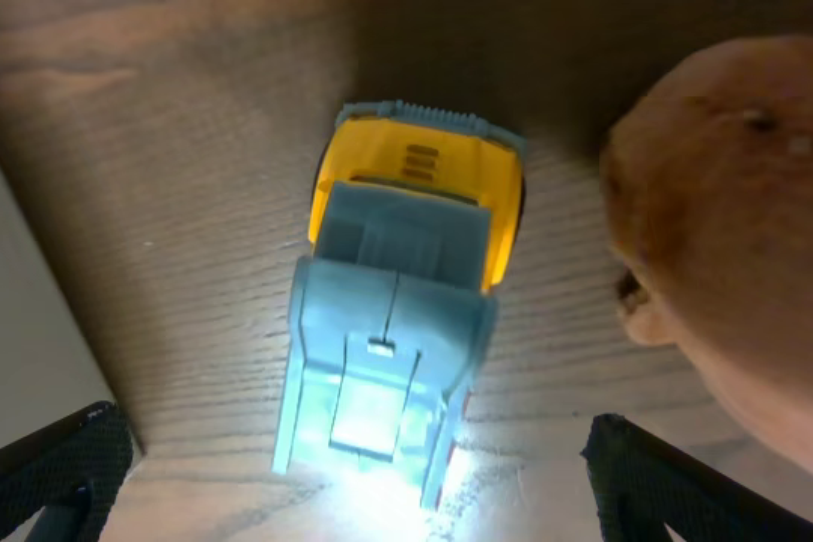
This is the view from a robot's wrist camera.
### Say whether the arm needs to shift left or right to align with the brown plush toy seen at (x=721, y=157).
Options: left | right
right

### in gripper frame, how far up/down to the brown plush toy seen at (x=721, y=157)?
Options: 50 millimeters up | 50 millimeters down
50 millimeters up

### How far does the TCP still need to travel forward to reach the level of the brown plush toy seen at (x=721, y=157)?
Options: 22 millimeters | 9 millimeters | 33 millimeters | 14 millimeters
33 millimeters

